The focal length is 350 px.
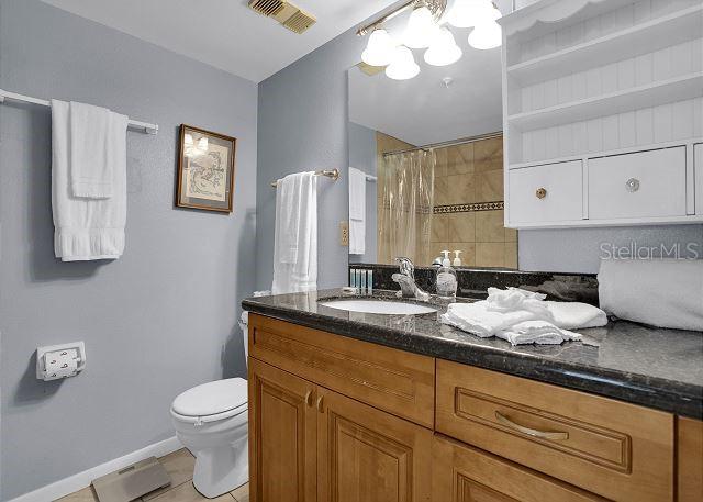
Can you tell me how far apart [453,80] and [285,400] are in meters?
1.41

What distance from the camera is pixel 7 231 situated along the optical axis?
159 cm

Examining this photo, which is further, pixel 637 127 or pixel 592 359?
pixel 637 127

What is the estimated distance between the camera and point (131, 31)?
6.26 feet

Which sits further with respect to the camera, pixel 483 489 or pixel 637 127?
pixel 637 127

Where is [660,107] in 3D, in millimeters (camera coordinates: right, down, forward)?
(892, -415, 1022)

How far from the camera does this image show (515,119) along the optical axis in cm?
119

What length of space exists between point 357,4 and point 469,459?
1911mm

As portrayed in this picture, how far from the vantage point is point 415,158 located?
1588mm

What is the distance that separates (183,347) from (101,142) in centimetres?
121

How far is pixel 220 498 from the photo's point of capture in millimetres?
1687

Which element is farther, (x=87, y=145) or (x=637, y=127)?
(x=87, y=145)

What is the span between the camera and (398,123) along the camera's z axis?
167 centimetres

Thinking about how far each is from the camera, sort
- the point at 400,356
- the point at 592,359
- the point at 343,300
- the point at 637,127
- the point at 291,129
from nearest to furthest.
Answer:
the point at 592,359, the point at 400,356, the point at 637,127, the point at 343,300, the point at 291,129

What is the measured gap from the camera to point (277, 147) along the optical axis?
2.35 metres

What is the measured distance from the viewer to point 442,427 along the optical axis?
30.8 inches

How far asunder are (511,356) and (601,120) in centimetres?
90

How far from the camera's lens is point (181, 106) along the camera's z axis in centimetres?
214

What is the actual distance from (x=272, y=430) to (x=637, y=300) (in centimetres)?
119

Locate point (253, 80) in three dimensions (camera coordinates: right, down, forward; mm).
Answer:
(-689, -1194, 2486)

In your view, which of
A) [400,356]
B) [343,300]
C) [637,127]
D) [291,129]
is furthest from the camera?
[291,129]

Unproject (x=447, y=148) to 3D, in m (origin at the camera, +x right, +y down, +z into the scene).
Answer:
(0.40, -0.42, 1.47)

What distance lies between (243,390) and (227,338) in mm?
628
